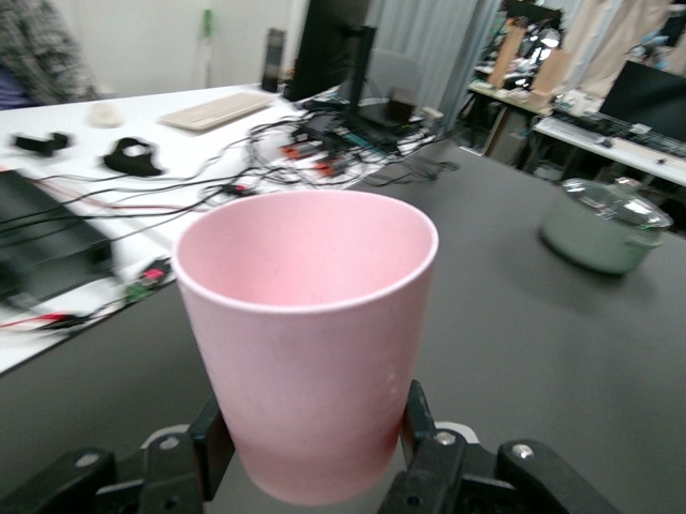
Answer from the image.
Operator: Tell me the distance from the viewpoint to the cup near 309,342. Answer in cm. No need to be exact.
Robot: Roughly 8 centimeters from the viewpoint.
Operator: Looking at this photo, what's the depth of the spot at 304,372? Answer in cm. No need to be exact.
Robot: 8 centimeters or so.
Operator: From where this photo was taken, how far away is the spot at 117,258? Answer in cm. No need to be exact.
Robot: About 61 centimeters.
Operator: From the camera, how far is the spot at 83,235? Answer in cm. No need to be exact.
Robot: About 56 centimeters from the camera.
